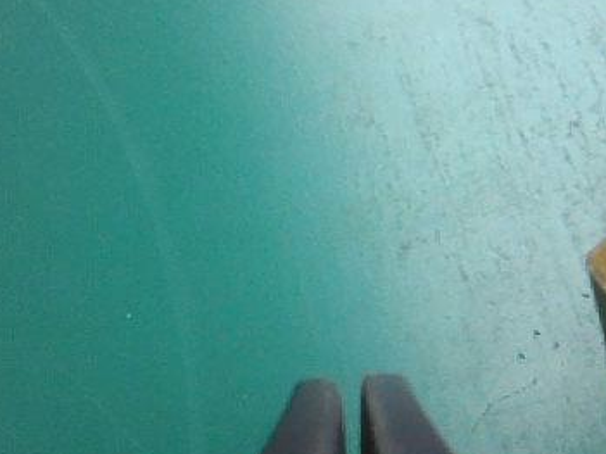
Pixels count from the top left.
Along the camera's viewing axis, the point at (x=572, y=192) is 42.5 cm out.
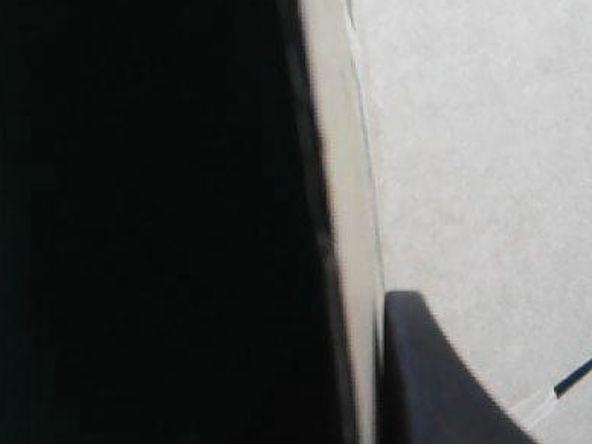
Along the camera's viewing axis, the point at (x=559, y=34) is 21.5 cm out.
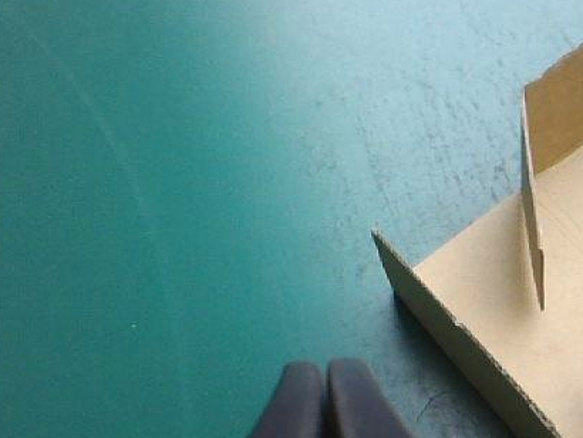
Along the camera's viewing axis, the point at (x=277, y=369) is 41.9 cm out.
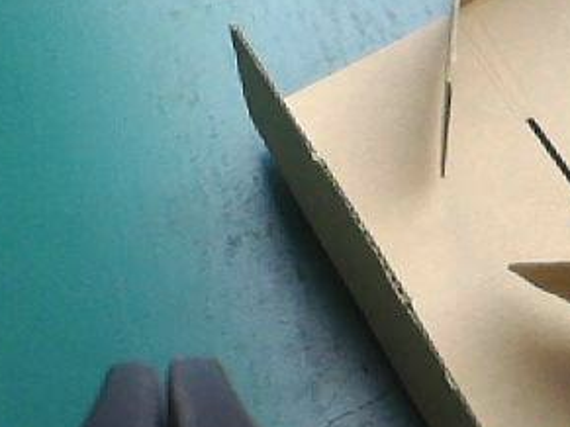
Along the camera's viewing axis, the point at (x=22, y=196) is 45.4 cm out.
